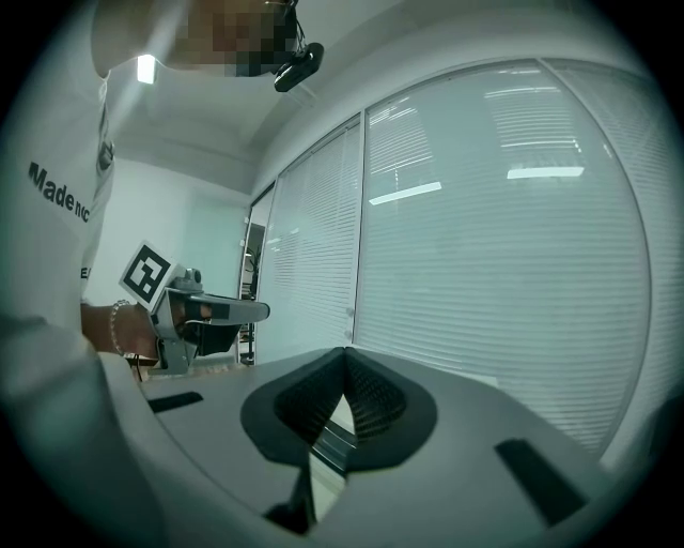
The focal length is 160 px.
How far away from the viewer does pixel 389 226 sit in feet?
1.943

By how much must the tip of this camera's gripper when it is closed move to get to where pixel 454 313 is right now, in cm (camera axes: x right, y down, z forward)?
(33.3, 6.6, 30.3)

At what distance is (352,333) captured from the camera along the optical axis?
63.5 cm

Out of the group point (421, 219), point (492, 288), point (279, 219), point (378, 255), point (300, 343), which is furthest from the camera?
point (279, 219)

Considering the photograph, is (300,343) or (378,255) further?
(300,343)

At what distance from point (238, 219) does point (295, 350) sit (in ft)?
6.466

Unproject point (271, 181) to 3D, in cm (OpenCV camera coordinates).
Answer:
(-76.7, -98.2, 152.7)

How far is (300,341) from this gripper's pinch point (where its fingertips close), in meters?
0.869

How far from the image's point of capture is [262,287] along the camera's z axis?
131.5 cm

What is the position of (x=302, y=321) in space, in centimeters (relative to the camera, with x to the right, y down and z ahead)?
(-22.6, 27.7, 87.4)

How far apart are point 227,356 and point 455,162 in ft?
9.230

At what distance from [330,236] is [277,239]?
2.060 feet

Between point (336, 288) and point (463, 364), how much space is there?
56.6 centimetres

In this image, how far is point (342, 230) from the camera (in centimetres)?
75.9

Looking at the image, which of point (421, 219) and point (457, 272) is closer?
point (457, 272)

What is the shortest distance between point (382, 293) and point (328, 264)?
1.063ft

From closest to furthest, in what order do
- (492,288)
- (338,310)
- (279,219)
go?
(492,288) → (338,310) → (279,219)

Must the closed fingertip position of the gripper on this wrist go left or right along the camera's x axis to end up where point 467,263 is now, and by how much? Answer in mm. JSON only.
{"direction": "right", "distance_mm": 368}

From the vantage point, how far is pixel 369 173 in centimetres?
68.8

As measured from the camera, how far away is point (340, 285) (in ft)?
2.369

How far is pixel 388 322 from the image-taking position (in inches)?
21.59

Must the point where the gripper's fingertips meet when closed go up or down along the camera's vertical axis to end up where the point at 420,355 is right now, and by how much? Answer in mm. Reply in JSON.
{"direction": "down", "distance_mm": 214}

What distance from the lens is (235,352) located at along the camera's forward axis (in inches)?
72.75

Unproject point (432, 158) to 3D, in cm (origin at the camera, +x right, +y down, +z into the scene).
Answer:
(33.6, -42.8, 49.0)

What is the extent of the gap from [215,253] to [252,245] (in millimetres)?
514

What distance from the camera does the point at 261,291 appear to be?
1.322 meters

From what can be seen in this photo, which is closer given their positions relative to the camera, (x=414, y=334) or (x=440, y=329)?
(x=440, y=329)
